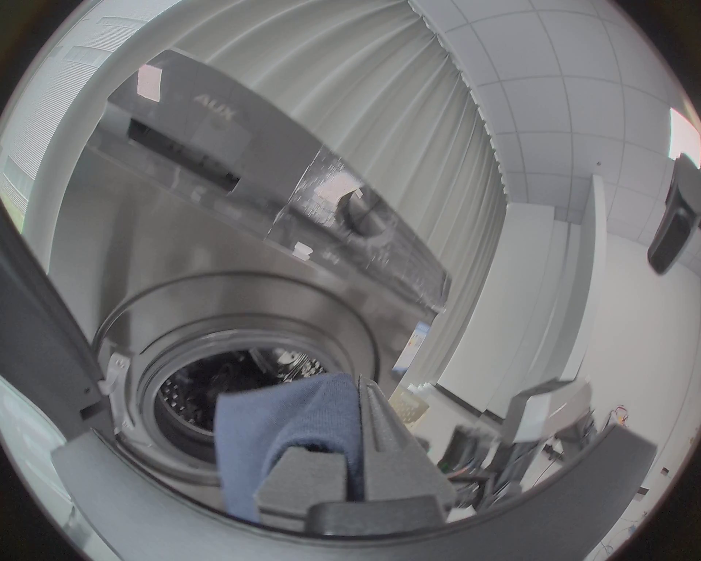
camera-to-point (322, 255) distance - 0.199m
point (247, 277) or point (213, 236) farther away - point (247, 277)
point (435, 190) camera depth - 1.092m
